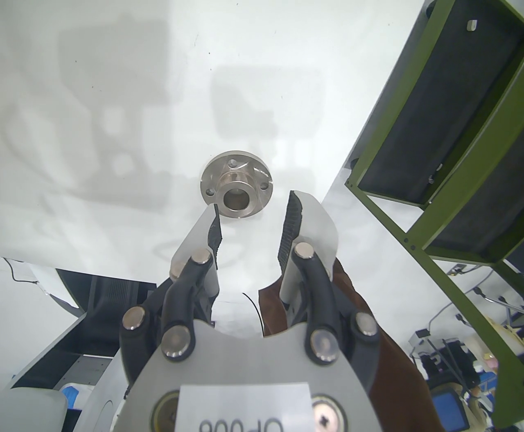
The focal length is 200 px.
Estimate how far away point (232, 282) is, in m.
0.229
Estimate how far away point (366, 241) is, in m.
1.104
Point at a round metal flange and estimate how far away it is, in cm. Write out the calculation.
Pixel: (236, 190)
Edge pixels: (200, 184), (272, 184)
Span in pixels = 272 − 200 = 72 px
Actual span ≈ 5.5 cm
Distance = focal length × actual span ÷ span in pixels = 200 × 5.5 ÷ 72 = 15.3 cm
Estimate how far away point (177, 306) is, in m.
0.067
